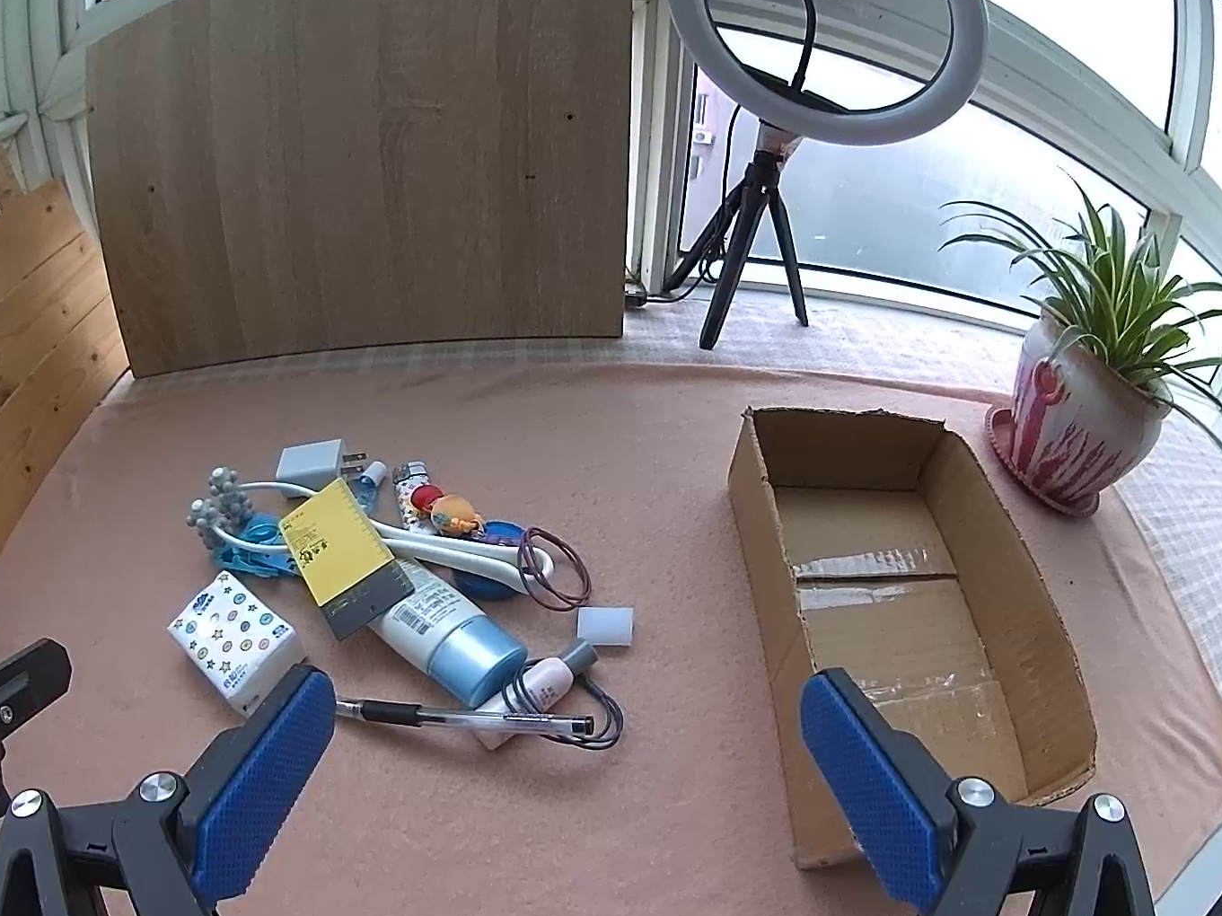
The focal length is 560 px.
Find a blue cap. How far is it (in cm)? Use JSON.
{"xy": [476, 658], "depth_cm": 25.1}
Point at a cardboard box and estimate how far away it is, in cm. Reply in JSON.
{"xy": [885, 558], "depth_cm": 31.8}
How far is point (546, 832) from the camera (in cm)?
22.1
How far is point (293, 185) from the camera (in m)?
0.39
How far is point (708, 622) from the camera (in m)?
0.30
